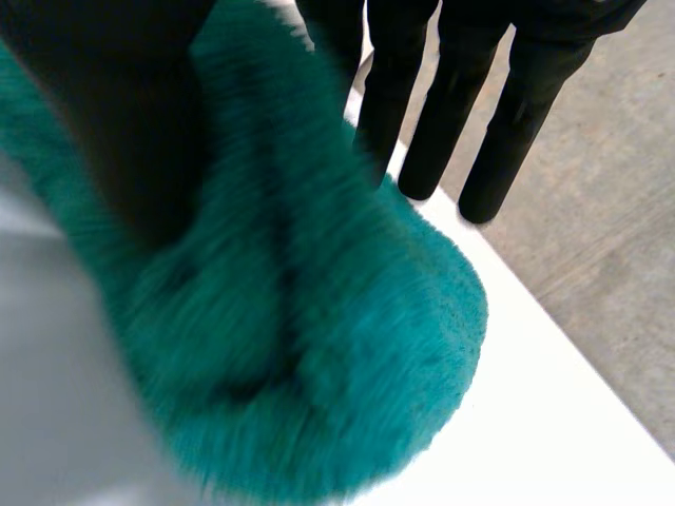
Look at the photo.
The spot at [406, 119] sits 790 mm from the camera.
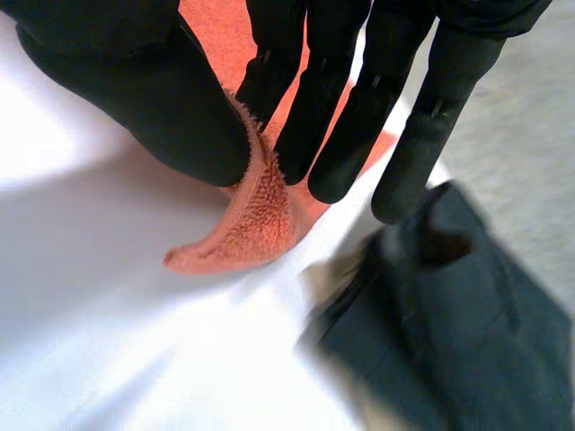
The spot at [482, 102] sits 531 mm from the camera.
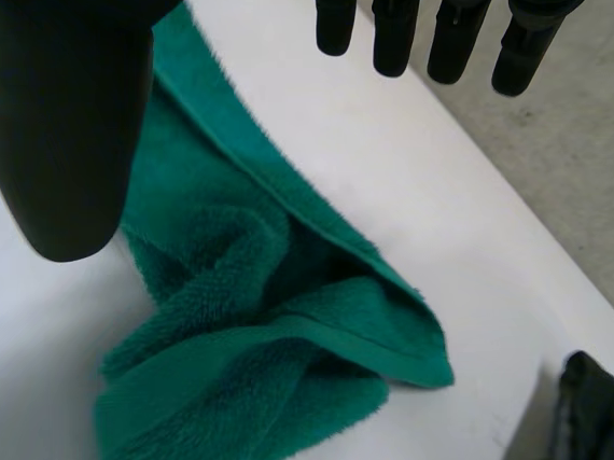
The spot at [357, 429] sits 230 mm from the camera.
